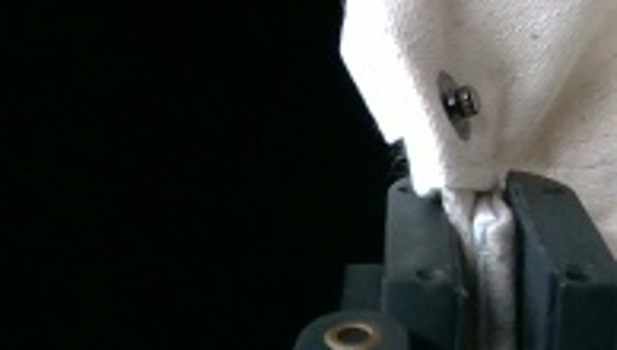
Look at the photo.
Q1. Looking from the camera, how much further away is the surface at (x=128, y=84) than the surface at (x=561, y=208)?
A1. 977 millimeters.

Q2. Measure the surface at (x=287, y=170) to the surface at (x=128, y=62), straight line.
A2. 301 millimeters.

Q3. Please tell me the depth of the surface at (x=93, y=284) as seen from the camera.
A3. 1076 millimeters.

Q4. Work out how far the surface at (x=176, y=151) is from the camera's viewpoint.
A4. 1107 millimeters.

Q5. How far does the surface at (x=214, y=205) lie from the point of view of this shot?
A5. 1140 millimeters.

